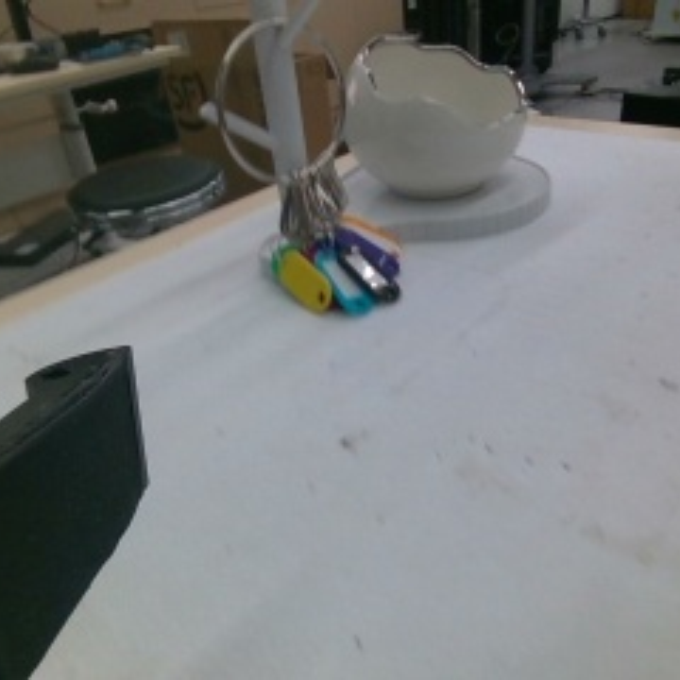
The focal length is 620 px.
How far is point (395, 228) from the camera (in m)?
0.424
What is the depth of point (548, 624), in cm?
18.3
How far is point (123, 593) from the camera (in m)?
0.203
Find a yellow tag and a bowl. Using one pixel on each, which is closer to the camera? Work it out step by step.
Yellow tag: pixel (310, 287), depth ≈ 35.6 cm
Bowl: pixel (437, 106), depth ≈ 39.5 cm
Comparison: 35.6 < 39.5
Closer: yellow tag
